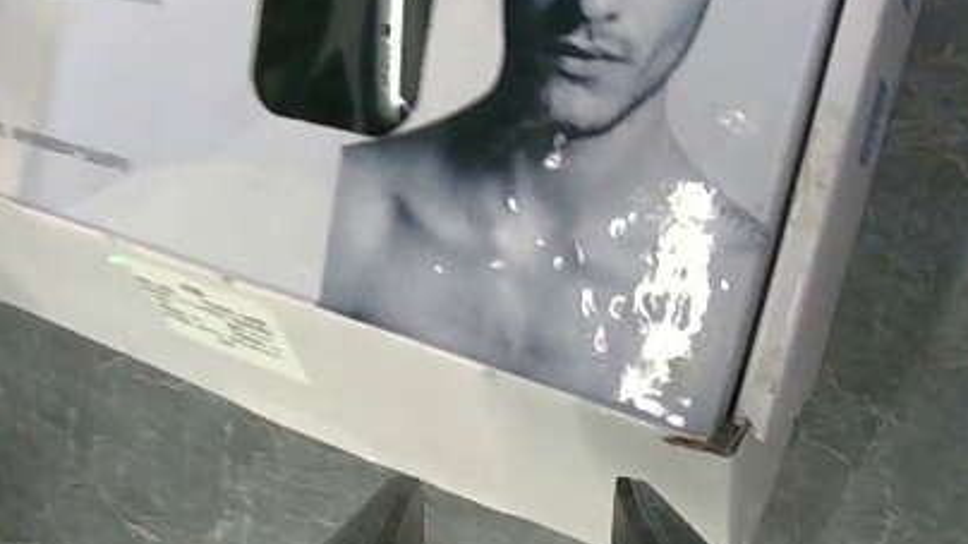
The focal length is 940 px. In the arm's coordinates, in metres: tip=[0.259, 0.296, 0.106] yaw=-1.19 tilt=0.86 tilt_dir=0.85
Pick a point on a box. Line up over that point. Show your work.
Box: at (154, 34)
Where the gripper would land: (606, 457)
Offset right in the image ≈ -0.108 m
Offset up in the image ≈ 0.090 m
Image right, in the arm's axes = (cos(yaw), sin(yaw)) = (cos(-1.19), sin(-1.19)) = (0.372, -0.928)
Image up, in the arm's axes = (-sin(yaw), cos(yaw)) = (0.928, 0.372)
Move = offset right * image right + offset up * image up = -0.108 * (0.372, -0.928) + 0.090 * (0.928, 0.372) = (0.043, 0.134) m
Goal = tip + move = (0.259, 0.296) + (0.043, 0.134) = (0.302, 0.430) m
Distance to move = sqrt(0.043^2 + 0.134^2) = 0.141 m
Already lined up (within 0.02 m)? 0.141 >= 0.02, so no
